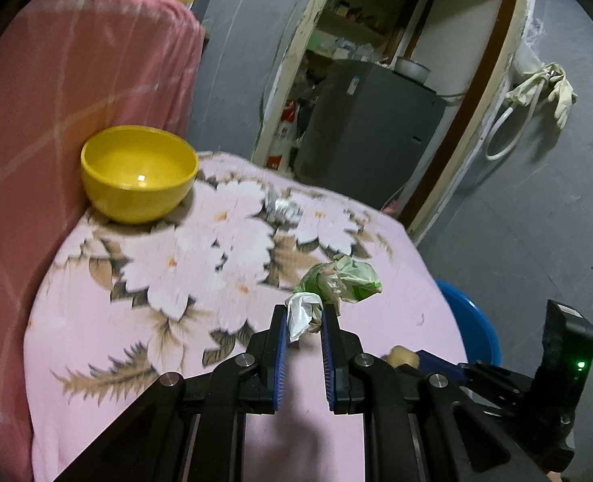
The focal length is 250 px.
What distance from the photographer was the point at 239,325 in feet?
0.603

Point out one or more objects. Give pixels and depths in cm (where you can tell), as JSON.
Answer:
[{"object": "pink flowered cloth", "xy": [179, 268], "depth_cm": 20.6}, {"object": "pink checked blanket", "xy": [78, 78]}, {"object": "yellow bowl", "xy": [138, 171], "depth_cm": 26.3}, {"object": "grey fridge", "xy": [373, 126], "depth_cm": 101.5}]

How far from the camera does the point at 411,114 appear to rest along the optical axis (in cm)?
99.1

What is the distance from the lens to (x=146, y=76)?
230mm

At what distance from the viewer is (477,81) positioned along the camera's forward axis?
63.0 cm

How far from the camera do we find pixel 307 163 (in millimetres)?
1384

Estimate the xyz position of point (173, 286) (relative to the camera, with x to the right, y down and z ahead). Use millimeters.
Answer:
(-104, 38, 188)

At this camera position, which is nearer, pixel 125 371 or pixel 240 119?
pixel 125 371

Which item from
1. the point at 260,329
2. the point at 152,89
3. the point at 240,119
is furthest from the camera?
the point at 240,119

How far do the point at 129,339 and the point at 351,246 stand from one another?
257 millimetres

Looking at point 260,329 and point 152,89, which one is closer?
point 260,329

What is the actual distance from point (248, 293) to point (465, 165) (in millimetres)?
962

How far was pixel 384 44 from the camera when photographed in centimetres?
140.2

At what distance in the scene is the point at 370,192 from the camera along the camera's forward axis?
4.140 feet

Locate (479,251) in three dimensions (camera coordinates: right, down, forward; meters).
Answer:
(0.713, 0.034, 0.769)

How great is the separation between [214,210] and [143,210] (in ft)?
0.308

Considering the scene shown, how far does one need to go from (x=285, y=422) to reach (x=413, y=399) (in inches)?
4.39

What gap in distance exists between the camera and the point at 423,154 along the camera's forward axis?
115.8 cm
